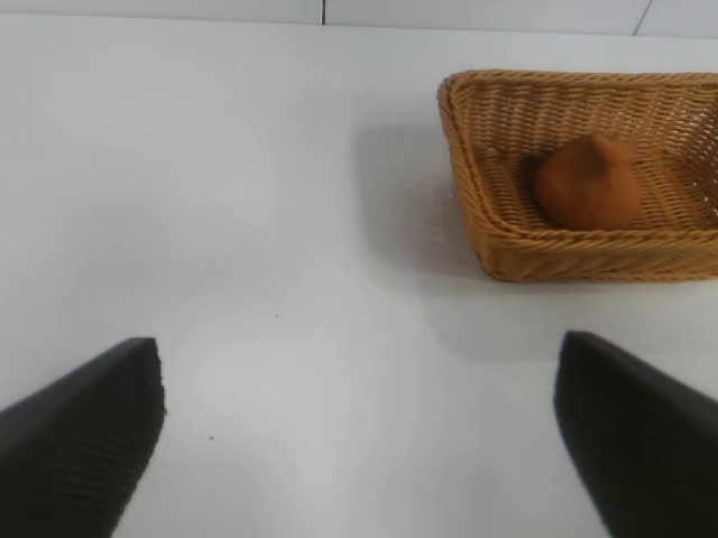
The point at column 65, row 114 to the point at column 212, row 244, how far? (Unit: inches) Number only.
8.4

Calculate the distance from the point at column 217, row 110 to the point at column 375, row 340. (Unit: inches) Number only.
11.5

Distance of the point at column 375, row 340 from the lens? (Unit: inches) Number only.
16.7

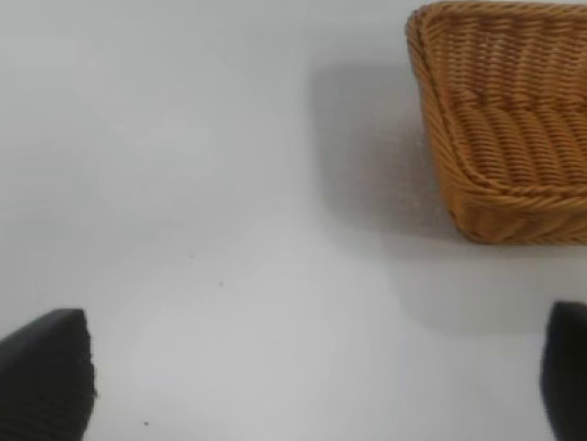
The point at column 424, row 381 to the point at column 385, row 298, how far? (Unit: inches) Number only.
2.3

Calculate the distance from the point at column 32, row 163 to the point at column 479, row 415. (Unit: inches) Number only.
13.7

Distance of the point at column 479, row 415 from the lens? (Unit: inches) Number only.
15.3

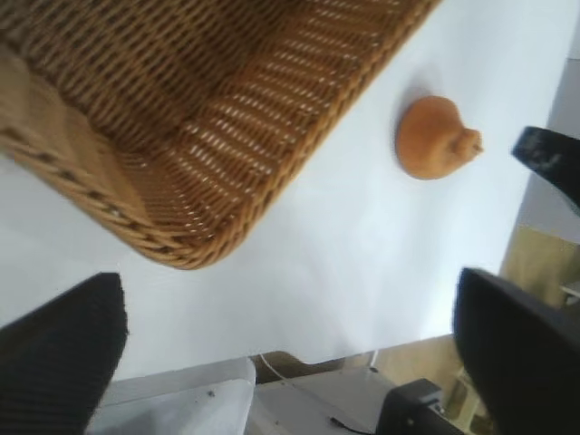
The point at column 42, row 85 to the point at column 205, row 67, how far? (Unit: inches) Number only.
3.9

Calculate the distance from the point at column 131, row 342 to the point at column 373, row 146. (Unit: inches) Number only.
10.7

Distance of the point at column 131, row 342 from the lens? (Unit: inches) Number only.
13.6

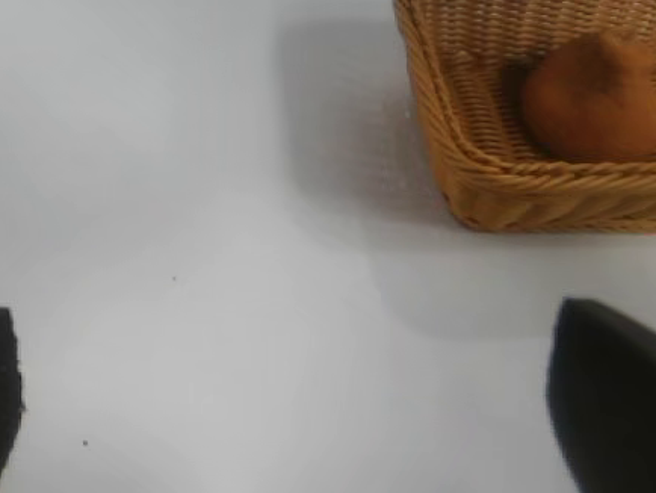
The point at column 141, row 448 to the point at column 433, row 165, how far? (Unit: inches) Number only.
8.7

Calculate the distance from the point at column 241, row 232 to the point at column 420, row 486. (Unit: inches) Number only.
6.6

Distance of the point at column 241, row 232 from the lens? (Unit: inches) Number only.
17.8

